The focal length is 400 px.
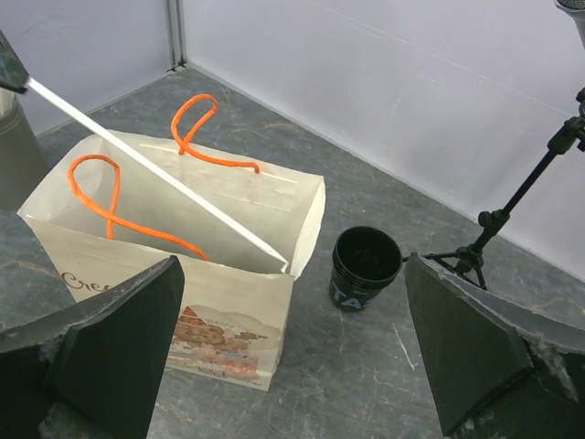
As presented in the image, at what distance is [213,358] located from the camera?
17.12 inches

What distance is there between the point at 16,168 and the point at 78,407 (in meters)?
0.633

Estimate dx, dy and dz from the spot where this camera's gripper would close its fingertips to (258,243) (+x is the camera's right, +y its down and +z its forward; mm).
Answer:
(-27, 2, 163)

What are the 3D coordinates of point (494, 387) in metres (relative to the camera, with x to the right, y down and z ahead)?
(0.043, 0.036, 0.082)

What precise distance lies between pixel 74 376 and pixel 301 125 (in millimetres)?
815

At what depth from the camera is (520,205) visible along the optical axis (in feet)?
2.258

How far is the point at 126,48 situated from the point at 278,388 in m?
0.782

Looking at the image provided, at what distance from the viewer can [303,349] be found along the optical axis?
1.748 ft

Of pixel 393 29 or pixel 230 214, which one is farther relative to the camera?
pixel 393 29

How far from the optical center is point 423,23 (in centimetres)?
62.6

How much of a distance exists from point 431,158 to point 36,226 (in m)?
0.649

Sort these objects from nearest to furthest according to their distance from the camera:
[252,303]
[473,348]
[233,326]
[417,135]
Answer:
[473,348] → [252,303] → [233,326] → [417,135]

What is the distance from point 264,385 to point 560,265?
0.565 m

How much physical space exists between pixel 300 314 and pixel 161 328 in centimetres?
45.6

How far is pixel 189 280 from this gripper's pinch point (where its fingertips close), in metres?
0.182

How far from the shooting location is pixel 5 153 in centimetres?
55.9

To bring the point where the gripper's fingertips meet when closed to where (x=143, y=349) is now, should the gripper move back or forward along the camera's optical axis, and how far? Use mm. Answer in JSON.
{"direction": "back", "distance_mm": 39}

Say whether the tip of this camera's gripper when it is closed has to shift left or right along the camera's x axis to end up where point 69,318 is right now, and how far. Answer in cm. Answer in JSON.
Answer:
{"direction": "left", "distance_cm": 5.0}

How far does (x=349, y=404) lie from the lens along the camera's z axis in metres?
0.494

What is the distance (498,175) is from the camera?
26.91 inches

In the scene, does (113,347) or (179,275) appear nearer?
(113,347)

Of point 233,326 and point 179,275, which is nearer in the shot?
point 179,275

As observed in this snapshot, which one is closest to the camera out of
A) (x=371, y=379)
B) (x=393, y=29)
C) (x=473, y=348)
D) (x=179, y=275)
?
(x=473, y=348)

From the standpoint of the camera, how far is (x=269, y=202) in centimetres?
39.5

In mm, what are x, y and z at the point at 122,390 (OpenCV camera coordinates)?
(-42, 43, 98)

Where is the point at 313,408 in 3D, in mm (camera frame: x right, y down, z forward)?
(26, 233, 486)

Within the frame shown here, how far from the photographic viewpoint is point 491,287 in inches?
25.24
